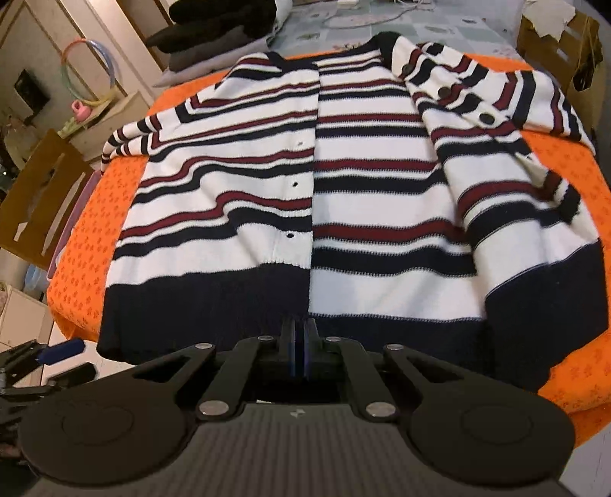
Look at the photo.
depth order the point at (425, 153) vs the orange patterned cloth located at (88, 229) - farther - The orange patterned cloth located at (88, 229)
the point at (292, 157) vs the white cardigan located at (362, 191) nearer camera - The white cardigan located at (362, 191)
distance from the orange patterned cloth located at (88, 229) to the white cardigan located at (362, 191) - 42.7 centimetres
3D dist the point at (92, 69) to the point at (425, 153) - 332.7 centimetres
